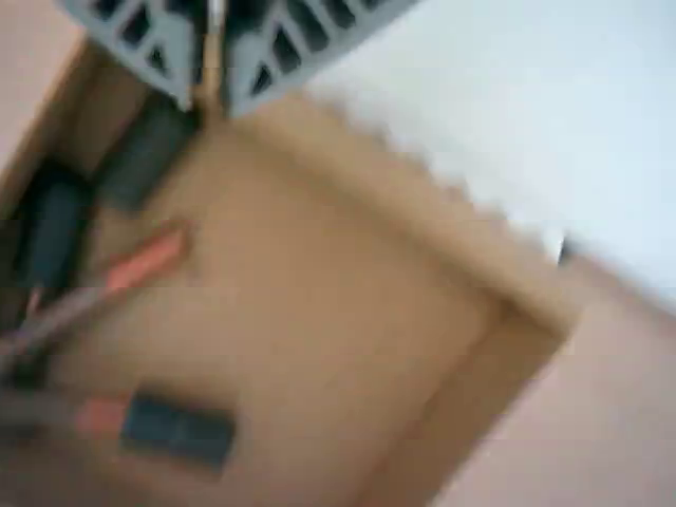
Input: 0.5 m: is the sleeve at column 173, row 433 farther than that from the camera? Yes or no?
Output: No.
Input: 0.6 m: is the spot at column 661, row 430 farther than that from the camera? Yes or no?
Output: No.
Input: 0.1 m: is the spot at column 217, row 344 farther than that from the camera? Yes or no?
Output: Yes.
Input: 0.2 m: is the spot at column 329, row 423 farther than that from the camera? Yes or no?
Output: Yes.
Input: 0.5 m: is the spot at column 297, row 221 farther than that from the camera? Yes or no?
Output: No.
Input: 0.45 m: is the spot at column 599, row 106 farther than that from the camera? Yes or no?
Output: No.
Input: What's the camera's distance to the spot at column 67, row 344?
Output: 0.261 m.
